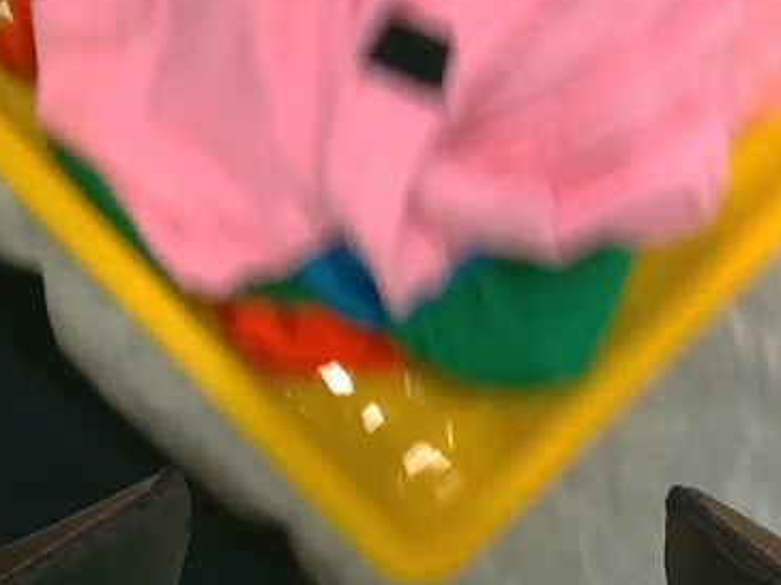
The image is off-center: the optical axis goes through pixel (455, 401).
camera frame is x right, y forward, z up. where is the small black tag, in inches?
(-0.5, 7.5, 3.2)
